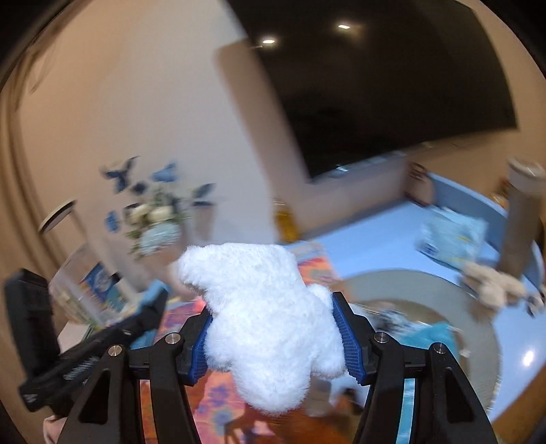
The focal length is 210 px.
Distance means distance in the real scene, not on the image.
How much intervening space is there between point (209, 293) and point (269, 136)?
1.538 ft

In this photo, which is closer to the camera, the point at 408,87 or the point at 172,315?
the point at 408,87

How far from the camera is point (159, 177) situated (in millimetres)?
419

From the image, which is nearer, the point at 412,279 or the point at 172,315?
the point at 412,279

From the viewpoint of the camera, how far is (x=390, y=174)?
518 millimetres

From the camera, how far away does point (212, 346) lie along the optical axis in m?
0.079

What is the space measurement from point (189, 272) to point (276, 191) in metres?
0.467

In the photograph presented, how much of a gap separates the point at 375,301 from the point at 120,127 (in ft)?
2.369

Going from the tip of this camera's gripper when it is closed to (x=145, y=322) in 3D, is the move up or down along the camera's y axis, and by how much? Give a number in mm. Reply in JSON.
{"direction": "down", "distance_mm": 32}

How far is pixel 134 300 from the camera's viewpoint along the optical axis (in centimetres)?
62.1

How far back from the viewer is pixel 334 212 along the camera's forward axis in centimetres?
57.2

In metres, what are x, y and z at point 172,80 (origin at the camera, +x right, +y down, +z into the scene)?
(-0.266, -0.413, 0.371)

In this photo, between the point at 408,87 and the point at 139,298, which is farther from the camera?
the point at 139,298

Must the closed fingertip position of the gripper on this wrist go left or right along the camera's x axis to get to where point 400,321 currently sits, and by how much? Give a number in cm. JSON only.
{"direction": "right", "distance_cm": 13.9}

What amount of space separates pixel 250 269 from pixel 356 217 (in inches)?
19.89

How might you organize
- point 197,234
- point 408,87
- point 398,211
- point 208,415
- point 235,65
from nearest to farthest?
1. point 208,415
2. point 408,87
3. point 235,65
4. point 398,211
5. point 197,234

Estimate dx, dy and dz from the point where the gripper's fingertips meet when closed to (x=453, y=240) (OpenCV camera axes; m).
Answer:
(0.305, -0.040, 0.139)

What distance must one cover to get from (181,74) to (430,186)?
703 millimetres

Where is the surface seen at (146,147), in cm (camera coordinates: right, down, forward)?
(-34.9, -25.5, 44.9)

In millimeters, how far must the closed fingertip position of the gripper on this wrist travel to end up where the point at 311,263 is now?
321

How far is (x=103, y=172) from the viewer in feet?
1.212

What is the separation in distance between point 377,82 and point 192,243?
0.651m

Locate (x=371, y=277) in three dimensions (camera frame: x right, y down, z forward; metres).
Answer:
(0.137, 0.051, 0.279)

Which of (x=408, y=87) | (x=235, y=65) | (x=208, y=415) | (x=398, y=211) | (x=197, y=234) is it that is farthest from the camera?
(x=197, y=234)

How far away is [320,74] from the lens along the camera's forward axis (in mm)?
317

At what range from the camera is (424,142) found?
14.76 inches

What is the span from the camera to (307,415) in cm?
18.8
